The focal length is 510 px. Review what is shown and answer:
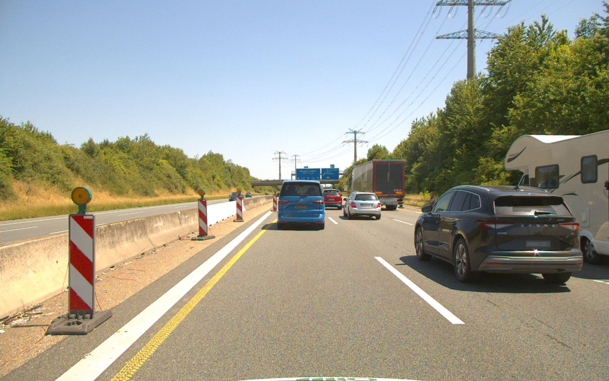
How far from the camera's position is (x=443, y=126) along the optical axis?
225 feet

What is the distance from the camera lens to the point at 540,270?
25.7 feet

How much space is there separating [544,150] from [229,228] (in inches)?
469

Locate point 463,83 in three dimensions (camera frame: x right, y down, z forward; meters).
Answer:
(21.83, -14.06, 72.43)

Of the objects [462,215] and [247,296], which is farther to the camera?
[462,215]

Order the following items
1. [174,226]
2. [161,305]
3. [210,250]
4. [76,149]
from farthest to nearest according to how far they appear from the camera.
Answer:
[76,149] → [174,226] → [210,250] → [161,305]

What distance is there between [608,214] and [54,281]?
1044 cm

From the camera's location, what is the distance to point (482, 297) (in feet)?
24.4

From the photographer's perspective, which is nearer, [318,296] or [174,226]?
[318,296]

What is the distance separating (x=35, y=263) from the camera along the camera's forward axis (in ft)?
23.3

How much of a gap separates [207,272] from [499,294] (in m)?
5.02

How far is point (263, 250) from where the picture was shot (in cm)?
1312

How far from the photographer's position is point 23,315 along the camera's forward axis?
588 centimetres

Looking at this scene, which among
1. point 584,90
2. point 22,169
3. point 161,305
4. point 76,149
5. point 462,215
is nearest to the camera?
point 161,305

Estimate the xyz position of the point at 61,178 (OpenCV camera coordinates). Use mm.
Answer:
(-27693, -936, 57058)

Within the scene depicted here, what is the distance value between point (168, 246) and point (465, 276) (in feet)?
27.2

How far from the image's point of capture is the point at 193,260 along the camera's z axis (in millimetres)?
10883

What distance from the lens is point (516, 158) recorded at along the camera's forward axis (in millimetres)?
15045

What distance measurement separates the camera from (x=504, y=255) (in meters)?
7.48

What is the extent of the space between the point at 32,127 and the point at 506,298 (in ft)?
252

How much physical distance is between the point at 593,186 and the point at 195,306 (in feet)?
29.4

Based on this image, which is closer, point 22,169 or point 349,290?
point 349,290

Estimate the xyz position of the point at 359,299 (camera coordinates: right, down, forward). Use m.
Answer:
(0.71, 1.51, 7.25)
